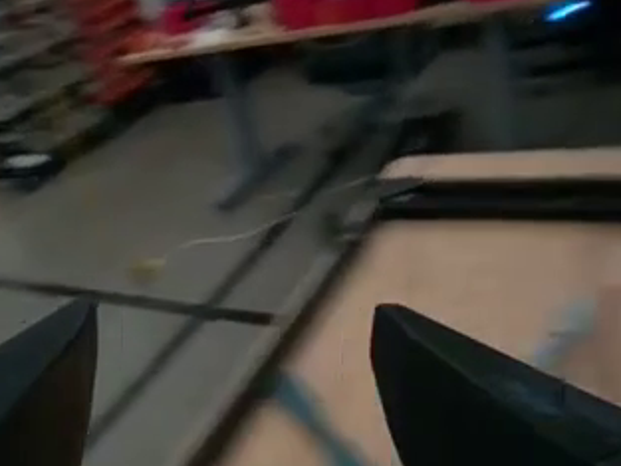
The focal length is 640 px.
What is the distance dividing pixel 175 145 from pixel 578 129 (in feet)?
8.389

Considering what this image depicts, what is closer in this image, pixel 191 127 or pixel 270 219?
pixel 270 219

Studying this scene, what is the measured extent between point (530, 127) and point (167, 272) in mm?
1829

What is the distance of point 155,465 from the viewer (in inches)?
73.48

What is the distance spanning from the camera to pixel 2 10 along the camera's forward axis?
4543 millimetres

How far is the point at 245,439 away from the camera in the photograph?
1.842 feet

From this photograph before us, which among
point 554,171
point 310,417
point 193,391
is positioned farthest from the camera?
point 193,391

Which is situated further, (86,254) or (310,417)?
(86,254)

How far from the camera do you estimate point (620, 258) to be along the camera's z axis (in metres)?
0.698

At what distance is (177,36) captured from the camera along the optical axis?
3044 mm

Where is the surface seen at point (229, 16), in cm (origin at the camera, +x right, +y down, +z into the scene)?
(-39.9, -104.9, 308.4)

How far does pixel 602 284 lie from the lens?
0.666 metres

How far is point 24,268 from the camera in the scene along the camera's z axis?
326.4 centimetres

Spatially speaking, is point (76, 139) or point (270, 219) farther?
point (76, 139)

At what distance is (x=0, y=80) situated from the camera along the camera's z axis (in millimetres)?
4586

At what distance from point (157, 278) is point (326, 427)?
7.918 feet

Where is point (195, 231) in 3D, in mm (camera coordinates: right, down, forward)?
(-590, -10, 3223)

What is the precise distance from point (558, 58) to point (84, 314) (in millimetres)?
4080

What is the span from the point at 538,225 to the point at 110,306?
2291 mm

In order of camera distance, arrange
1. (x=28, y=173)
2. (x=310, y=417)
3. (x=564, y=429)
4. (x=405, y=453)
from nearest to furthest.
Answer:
(x=564, y=429), (x=405, y=453), (x=310, y=417), (x=28, y=173)

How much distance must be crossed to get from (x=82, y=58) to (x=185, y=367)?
3.739 meters

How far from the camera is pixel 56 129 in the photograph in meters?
4.941

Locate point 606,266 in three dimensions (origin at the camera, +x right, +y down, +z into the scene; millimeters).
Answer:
(282, 33, 690)
